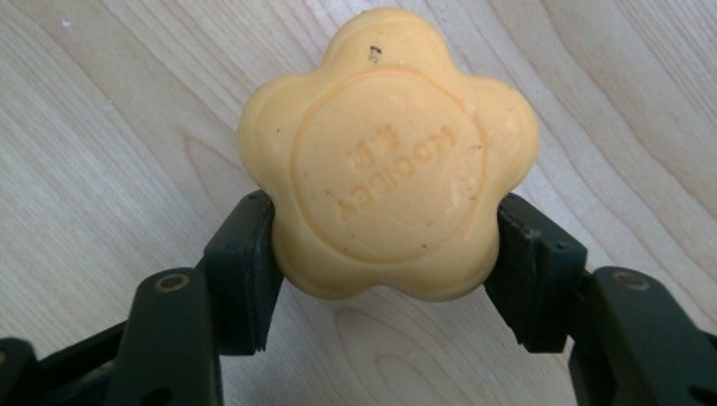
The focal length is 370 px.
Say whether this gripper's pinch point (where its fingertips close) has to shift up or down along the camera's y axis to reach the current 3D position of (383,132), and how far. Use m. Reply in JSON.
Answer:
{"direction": "up", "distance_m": 0.019}

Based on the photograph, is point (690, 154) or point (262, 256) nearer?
point (262, 256)

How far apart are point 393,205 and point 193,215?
8.0 centimetres

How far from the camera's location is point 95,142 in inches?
4.70

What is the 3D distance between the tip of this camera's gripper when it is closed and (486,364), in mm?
63

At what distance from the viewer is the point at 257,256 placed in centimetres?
7.2

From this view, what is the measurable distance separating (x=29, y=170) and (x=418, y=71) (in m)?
0.131

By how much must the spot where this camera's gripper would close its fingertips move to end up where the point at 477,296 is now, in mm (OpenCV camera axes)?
(32, 25, 12)

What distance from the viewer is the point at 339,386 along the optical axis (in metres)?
0.128

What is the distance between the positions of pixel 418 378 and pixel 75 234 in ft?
0.416

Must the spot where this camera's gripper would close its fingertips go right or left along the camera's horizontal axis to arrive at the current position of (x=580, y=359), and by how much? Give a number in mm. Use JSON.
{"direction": "right", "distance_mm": 33}

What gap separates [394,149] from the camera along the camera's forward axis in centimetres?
6.9

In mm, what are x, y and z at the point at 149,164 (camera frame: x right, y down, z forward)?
(-68, -12, 120)

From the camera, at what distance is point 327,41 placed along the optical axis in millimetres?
116

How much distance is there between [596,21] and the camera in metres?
0.115

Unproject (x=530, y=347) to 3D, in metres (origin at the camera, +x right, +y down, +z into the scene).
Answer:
(0.036, 0.030, 0.076)

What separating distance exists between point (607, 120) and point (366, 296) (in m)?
0.098

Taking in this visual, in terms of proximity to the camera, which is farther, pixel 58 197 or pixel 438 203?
pixel 58 197

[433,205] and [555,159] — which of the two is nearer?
[433,205]

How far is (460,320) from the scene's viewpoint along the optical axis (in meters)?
0.125

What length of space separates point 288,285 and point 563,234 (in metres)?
0.085

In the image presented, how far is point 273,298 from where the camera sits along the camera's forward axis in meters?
0.083

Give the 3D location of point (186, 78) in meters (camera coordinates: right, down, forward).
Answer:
(-0.055, -0.040, 0.117)

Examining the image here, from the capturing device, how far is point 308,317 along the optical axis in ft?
0.412

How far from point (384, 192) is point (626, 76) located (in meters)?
0.101
